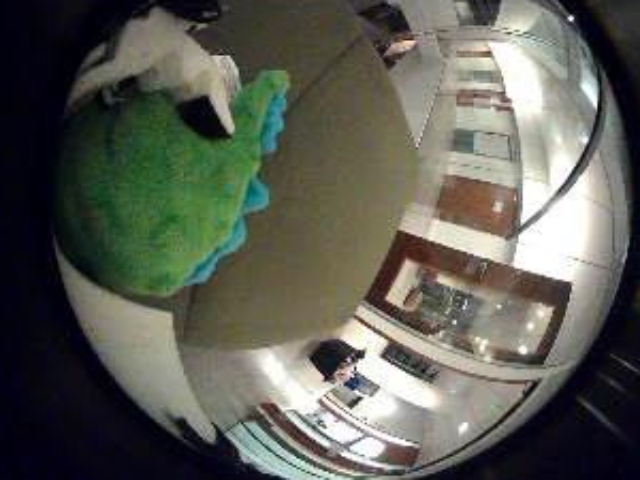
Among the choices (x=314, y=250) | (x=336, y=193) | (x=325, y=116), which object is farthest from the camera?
(x=314, y=250)

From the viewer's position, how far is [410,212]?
1860 mm

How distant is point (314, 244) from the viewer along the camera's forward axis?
30.5 cm

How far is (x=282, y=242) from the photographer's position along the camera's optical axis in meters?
0.255

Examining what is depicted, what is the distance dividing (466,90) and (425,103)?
160.6cm

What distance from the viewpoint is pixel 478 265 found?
1015 millimetres

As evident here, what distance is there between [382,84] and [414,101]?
9.500ft

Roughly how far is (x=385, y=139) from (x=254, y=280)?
409 mm

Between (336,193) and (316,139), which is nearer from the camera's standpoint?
(316,139)

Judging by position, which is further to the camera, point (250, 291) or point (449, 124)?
point (449, 124)

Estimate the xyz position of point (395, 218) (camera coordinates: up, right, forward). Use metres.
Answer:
(0.067, 0.267, 0.526)

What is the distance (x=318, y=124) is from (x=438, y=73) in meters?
4.158

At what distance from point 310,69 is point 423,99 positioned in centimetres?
313.7

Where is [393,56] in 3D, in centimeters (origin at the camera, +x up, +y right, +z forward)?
(507.3, 200.4, 220.9)

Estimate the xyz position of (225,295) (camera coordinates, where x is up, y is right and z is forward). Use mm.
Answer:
(-90, -142, 227)

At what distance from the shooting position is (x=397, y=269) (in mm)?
1426

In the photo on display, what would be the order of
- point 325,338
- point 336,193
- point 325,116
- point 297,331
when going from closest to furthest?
point 325,116
point 336,193
point 297,331
point 325,338

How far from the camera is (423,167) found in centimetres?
176.1

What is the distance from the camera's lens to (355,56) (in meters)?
0.162

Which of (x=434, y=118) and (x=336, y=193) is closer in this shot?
(x=336, y=193)

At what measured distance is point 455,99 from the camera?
1692 mm

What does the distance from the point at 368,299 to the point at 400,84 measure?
3959mm

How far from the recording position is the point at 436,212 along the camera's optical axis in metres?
1.905
